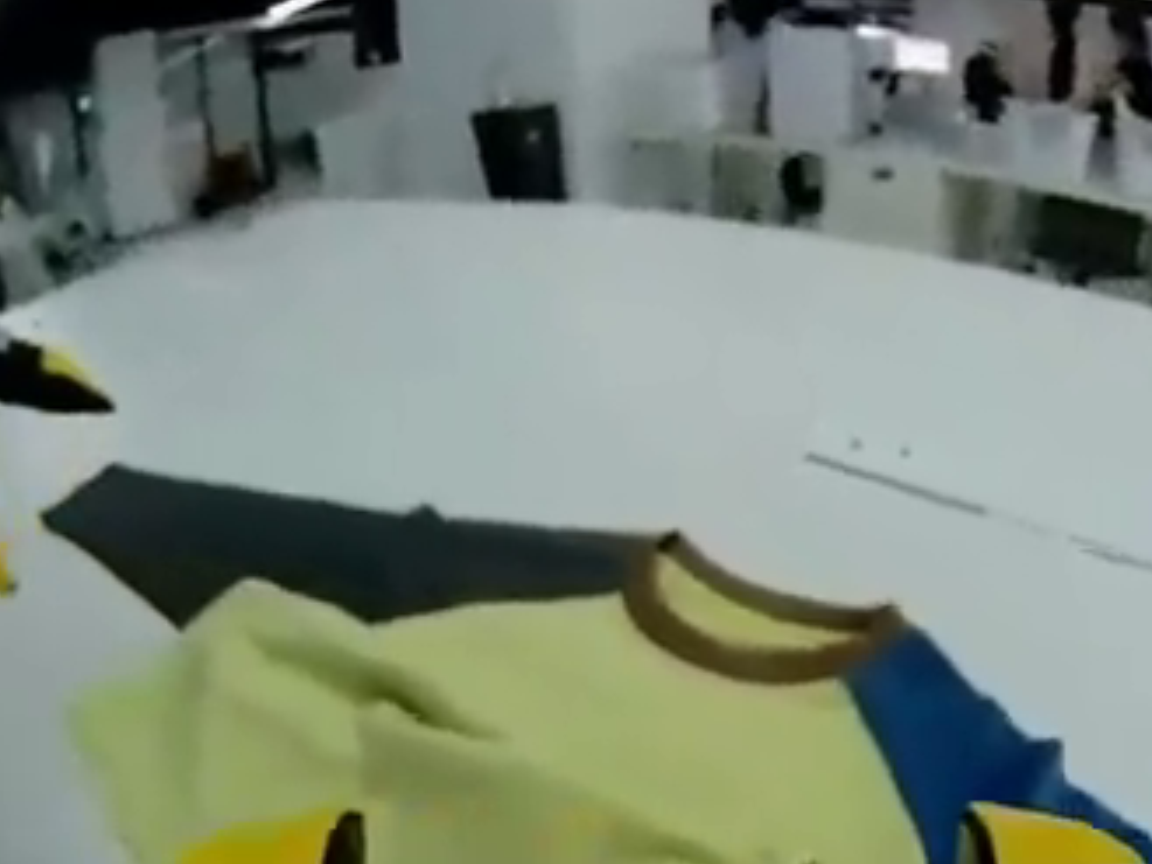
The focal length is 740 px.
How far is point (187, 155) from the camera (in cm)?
441.0
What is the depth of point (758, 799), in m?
0.255
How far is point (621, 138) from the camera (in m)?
2.754
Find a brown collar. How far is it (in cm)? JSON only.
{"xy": [877, 624], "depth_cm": 32.8}
